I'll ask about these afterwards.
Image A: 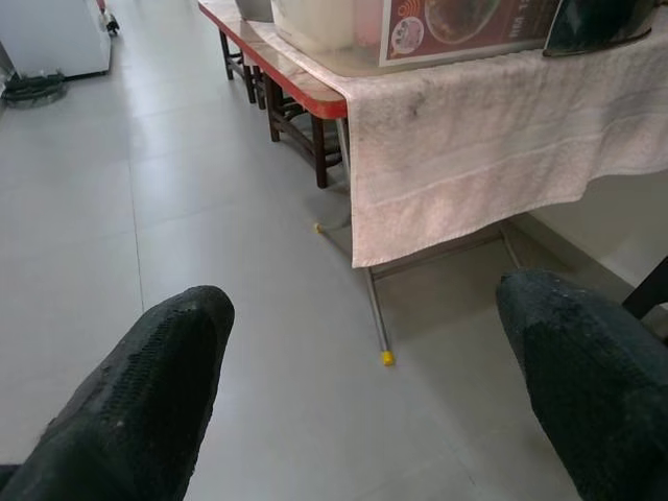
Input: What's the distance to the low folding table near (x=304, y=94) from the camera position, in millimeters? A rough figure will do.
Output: 467
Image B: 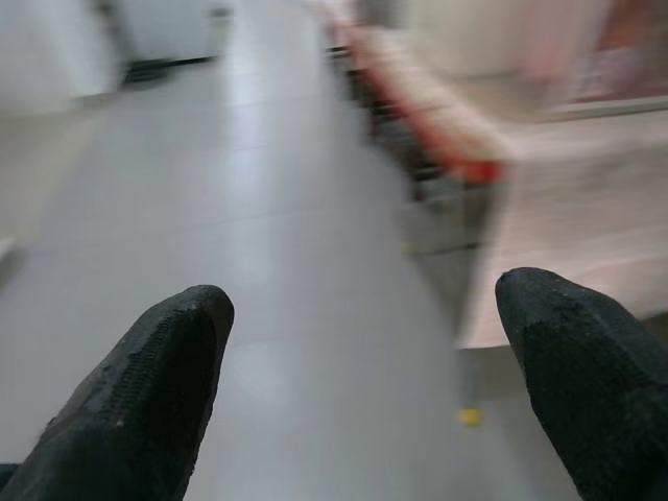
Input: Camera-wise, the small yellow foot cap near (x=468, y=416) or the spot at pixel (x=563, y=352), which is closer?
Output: spot at pixel (x=563, y=352)
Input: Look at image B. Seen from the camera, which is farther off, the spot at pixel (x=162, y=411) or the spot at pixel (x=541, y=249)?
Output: spot at pixel (x=541, y=249)
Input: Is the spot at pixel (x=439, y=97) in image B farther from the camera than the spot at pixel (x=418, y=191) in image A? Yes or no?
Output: No.
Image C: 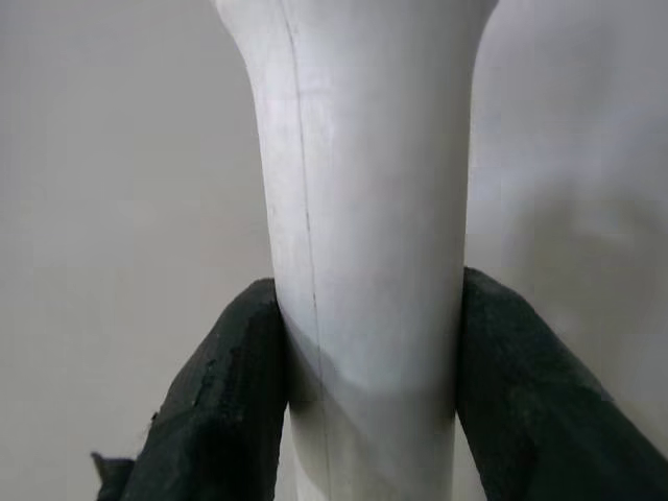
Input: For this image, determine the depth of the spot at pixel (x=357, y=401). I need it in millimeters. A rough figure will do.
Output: 82
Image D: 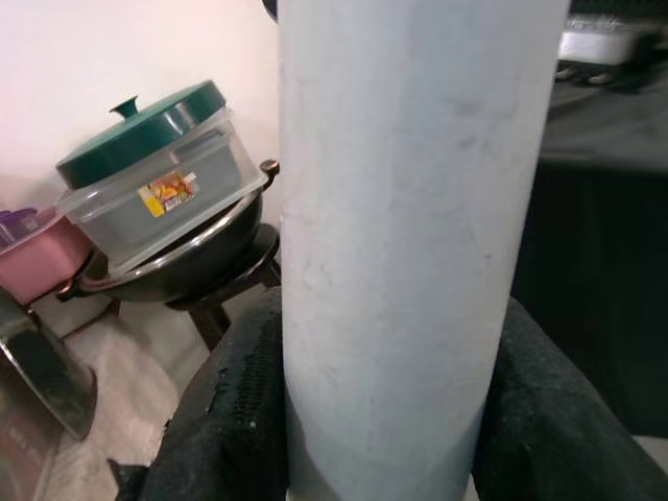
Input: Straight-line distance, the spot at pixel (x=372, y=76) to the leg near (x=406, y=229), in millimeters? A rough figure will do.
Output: 27
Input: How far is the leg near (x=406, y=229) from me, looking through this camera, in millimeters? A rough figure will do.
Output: 54
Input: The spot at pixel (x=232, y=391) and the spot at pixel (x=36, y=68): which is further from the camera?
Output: spot at pixel (x=36, y=68)
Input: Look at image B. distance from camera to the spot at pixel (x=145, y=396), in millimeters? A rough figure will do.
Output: 64
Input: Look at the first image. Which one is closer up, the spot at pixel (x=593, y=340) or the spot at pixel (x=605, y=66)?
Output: spot at pixel (x=593, y=340)
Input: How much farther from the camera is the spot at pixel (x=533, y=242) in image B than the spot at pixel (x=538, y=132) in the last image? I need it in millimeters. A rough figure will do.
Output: 321
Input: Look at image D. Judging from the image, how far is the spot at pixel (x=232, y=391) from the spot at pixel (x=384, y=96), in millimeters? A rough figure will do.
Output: 50
